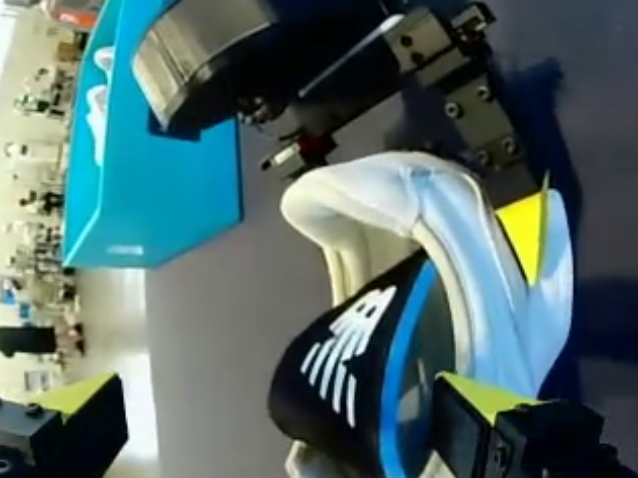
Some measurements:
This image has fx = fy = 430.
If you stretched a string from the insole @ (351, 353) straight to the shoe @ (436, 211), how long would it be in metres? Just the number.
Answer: 0.054
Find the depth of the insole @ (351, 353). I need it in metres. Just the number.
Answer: 0.129
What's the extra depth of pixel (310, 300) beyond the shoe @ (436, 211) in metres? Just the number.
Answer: 0.188
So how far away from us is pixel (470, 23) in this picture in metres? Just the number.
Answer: 0.128
